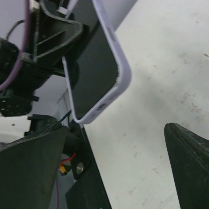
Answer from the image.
Prompt: Sighting down the gripper, is the case at (102, 71) within 0.37 inches of that line?
Response: No.

Prompt: How far does the hand need to go straight ahead to be even with the case at (102, 71)? [inches] Just the number.
Response: 1.6

